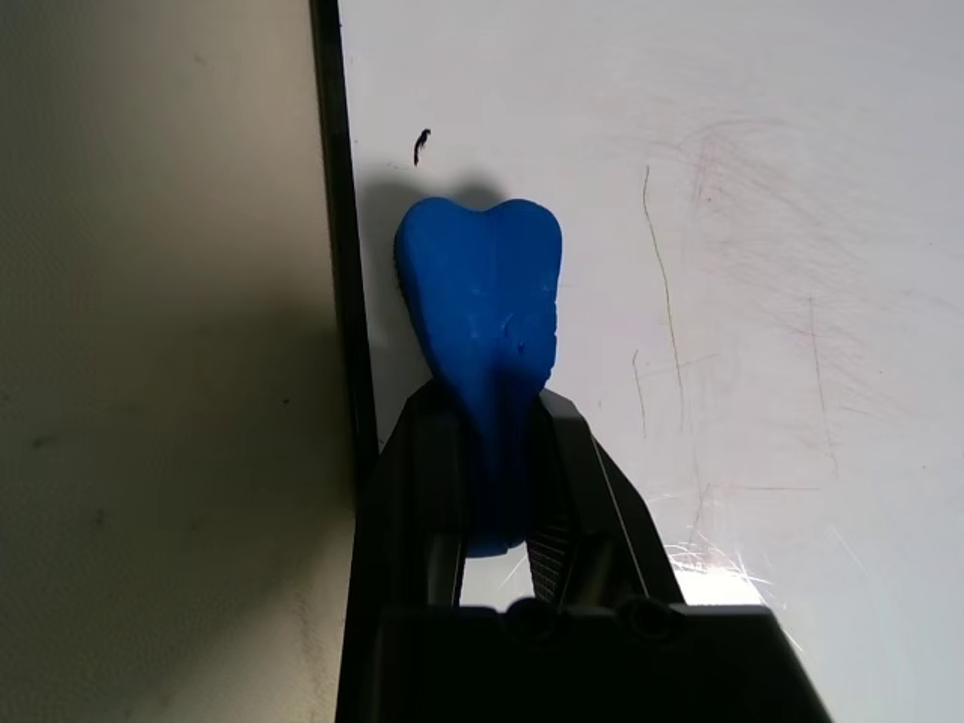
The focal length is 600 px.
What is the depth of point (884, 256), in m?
0.163
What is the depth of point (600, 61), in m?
0.149
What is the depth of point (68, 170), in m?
0.121
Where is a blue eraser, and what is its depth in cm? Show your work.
Location: (476, 270)
Edge pixels: (478, 211), (478, 555)
Apparent span = 555 - 211 = 344 px
Real span ~ 6.8 cm
Depth = focal length * real span / apparent span = 600 * 6.8 / 344 = 11.9 cm
